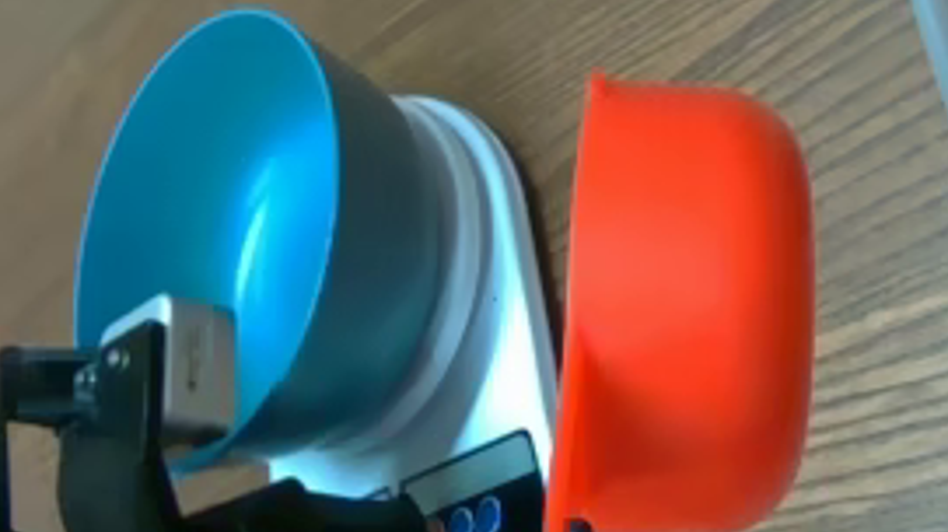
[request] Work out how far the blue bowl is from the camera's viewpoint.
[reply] 46.9 centimetres
